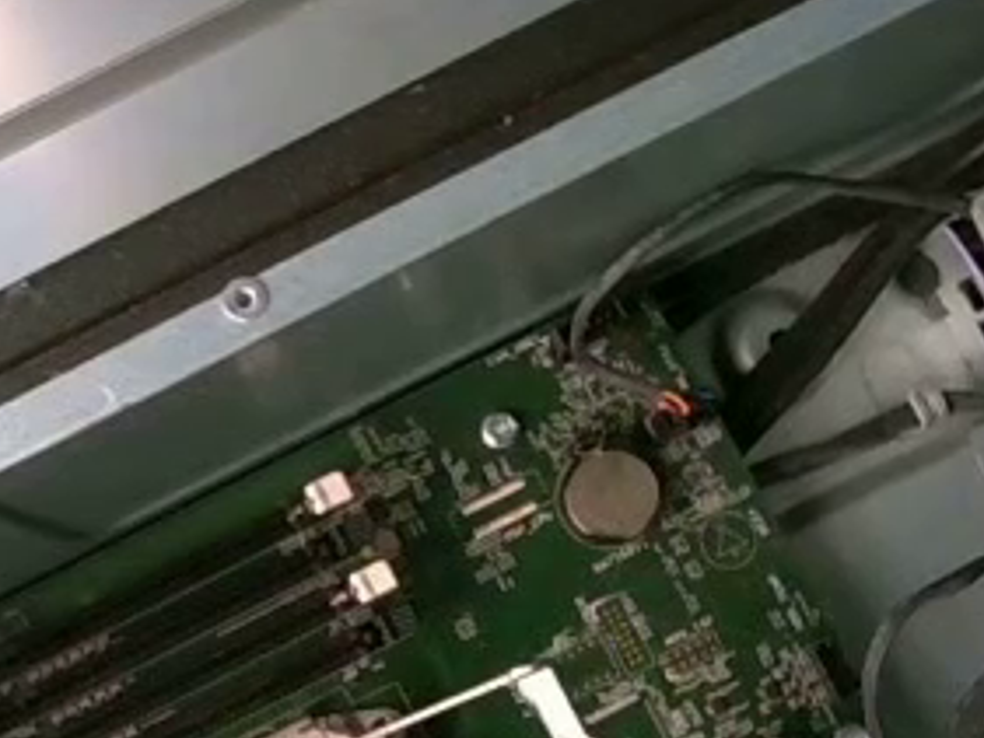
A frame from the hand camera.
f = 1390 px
Question: What would you say the width of the coin battery is?
Answer: About 2 centimeters

